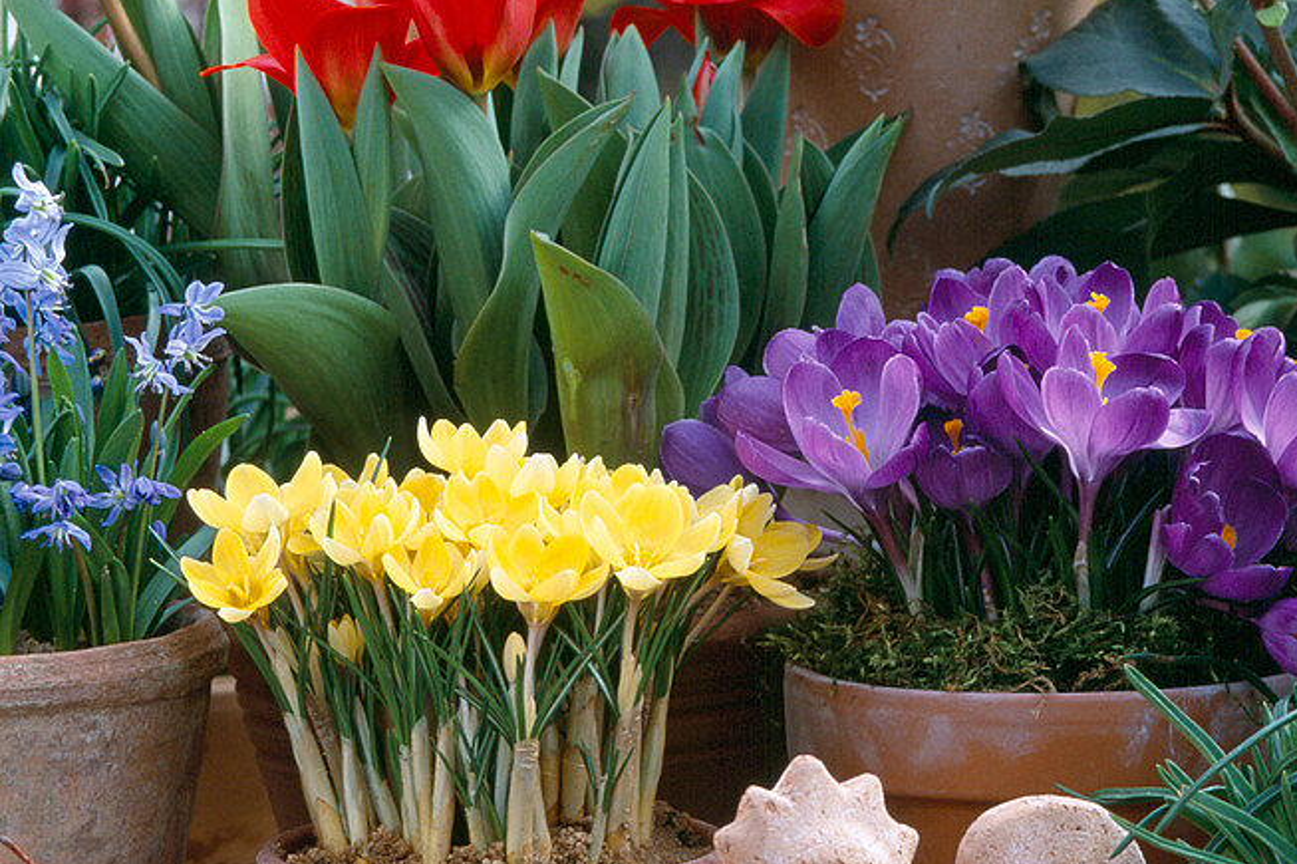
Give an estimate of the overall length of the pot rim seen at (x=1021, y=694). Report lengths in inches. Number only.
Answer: 5.5
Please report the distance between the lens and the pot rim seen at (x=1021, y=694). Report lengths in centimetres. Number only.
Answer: 90.5
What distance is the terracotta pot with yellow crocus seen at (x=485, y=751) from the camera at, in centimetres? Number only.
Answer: 88.8
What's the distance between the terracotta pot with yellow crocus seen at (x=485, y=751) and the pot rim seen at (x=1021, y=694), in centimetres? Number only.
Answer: 14.6
